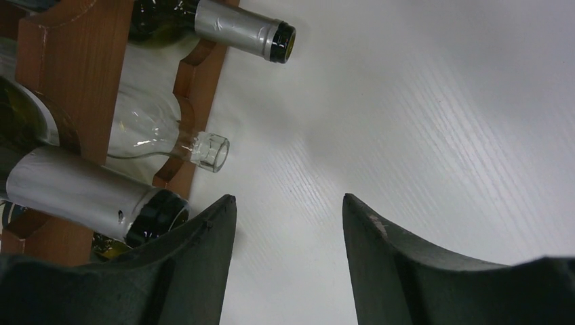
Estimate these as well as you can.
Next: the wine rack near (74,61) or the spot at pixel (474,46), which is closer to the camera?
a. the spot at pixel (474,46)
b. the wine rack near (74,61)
b
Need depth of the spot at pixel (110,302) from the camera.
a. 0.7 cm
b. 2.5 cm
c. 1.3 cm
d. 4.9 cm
d
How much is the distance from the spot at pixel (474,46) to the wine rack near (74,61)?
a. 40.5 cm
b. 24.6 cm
b
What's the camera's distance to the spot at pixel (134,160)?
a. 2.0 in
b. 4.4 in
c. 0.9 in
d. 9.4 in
d
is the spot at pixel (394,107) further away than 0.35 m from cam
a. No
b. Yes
a
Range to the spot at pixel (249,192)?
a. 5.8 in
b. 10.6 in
b
